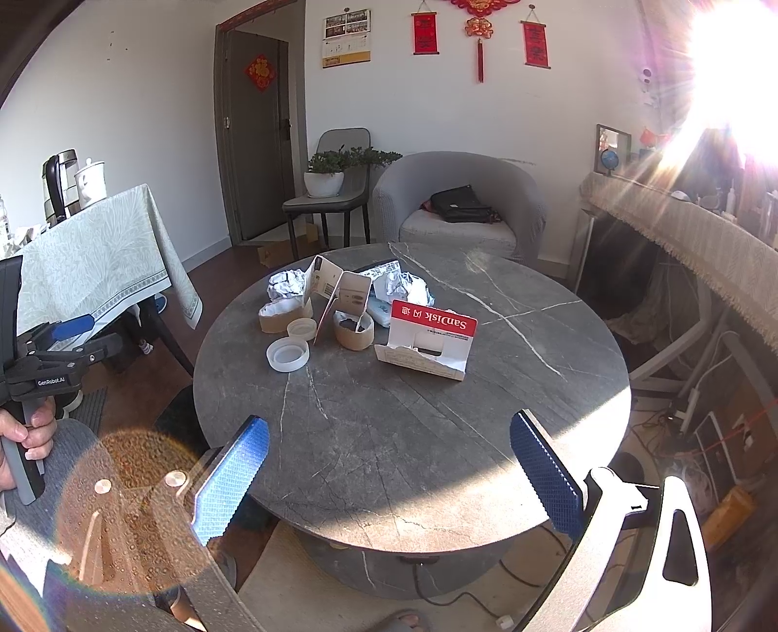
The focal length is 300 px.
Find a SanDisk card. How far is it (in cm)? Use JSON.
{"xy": [428, 337], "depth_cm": 26.3}
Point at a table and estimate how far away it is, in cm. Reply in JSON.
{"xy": [414, 438], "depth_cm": 19.7}
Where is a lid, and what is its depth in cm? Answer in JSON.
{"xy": [287, 353], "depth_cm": 27.0}
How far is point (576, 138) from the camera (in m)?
1.155
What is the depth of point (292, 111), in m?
2.254
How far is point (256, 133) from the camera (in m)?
2.049
